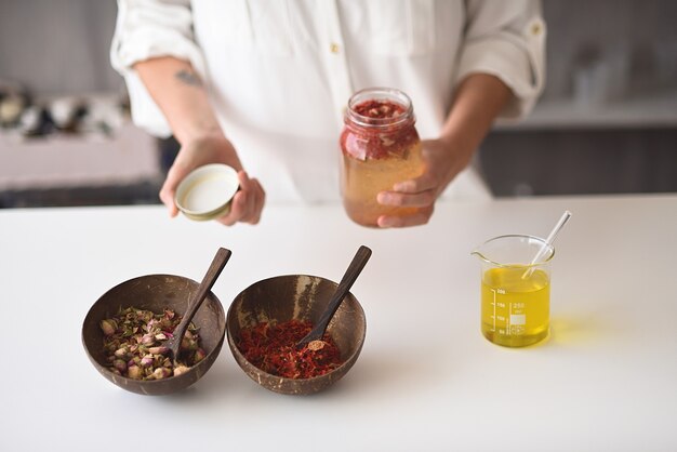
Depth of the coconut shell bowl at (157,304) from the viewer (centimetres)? 128.3 centimetres or so.
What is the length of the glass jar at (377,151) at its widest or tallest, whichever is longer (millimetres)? It's 144 millimetres long.
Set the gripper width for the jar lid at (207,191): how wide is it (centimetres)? roughly 7.3 centimetres
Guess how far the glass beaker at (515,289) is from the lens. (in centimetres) Approximately 125.9 centimetres.
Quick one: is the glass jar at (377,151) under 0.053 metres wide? No.
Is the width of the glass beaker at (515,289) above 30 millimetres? Yes.
